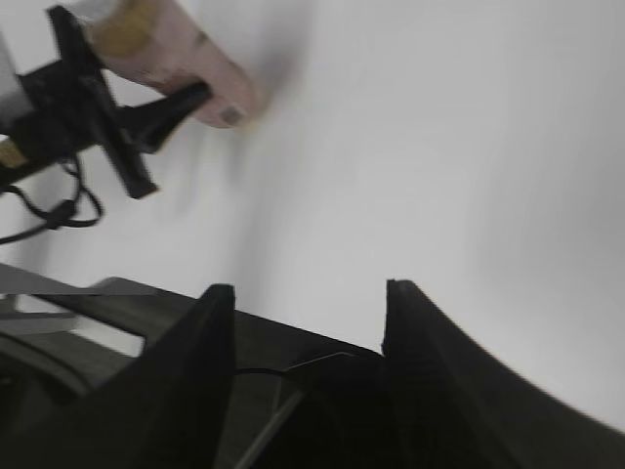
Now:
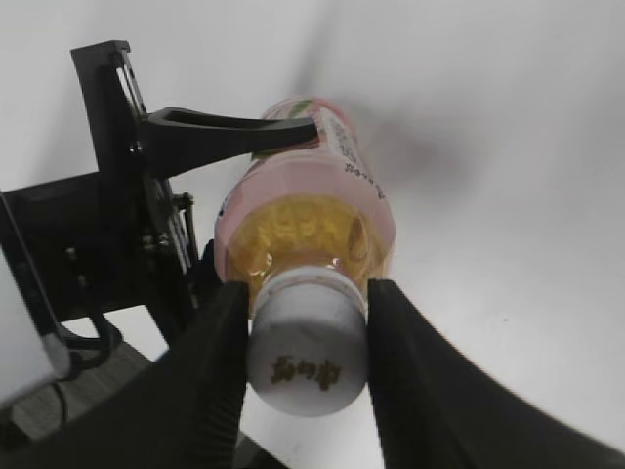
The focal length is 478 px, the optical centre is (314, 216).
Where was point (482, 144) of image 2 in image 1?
[317, 59]
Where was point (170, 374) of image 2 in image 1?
on the gripper
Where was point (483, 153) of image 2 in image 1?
[319, 65]
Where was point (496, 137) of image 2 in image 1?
[323, 53]
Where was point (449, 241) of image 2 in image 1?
[312, 124]
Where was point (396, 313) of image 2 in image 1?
on the gripper
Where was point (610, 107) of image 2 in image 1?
[378, 14]
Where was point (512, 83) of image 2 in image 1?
[324, 20]
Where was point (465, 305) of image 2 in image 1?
[329, 159]
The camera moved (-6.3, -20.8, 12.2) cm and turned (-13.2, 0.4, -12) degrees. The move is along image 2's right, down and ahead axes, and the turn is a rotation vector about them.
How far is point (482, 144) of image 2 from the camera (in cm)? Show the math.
Match in image 1: (317, 59)
Lens distortion: small
Corrected for the turn = (317, 59) rotated by (13.2, -0.4, 12) degrees = (362, -70)
Parallax in y = -70 - 144 = -214 px
Pixels from centre = -70 - 216 = -286 px
Depth = (focal length * move down - pixels from centre * move ahead) / parallax = (478 * (-20.8) - (-286) * 12.2) / (-214) = (-9942.4 - (-3489.2)) / (-214) = -6453.2 / (-214) = 30.2 cm
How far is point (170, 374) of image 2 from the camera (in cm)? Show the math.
Match in image 1: it moves with the camera, so can't triangulate
Depth by eye ~ 7.8 cm
